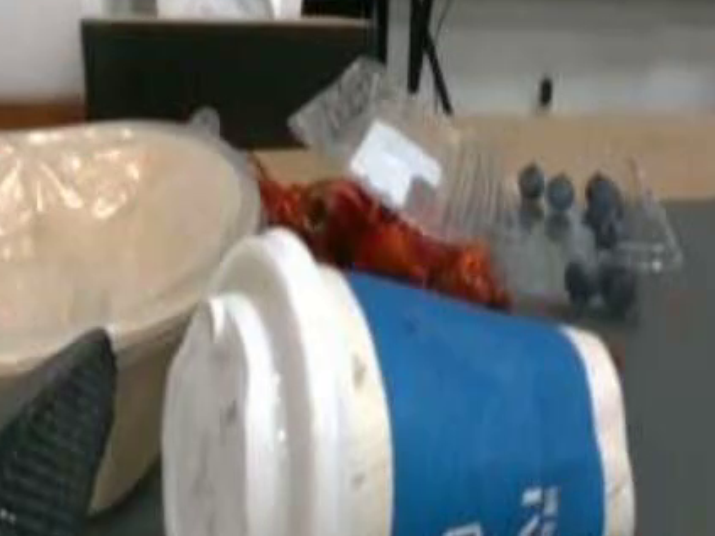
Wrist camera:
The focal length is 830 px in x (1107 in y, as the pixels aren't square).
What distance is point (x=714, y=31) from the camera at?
Roughly 309.6 centimetres.
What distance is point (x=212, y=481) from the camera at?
Roughly 18.9 centimetres.
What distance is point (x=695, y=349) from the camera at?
Roughly 39.4 centimetres.
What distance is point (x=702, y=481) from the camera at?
Roughly 30.1 centimetres.
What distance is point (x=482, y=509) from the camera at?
Roughly 19.3 centimetres.
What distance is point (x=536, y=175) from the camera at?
Roughly 55.4 centimetres.
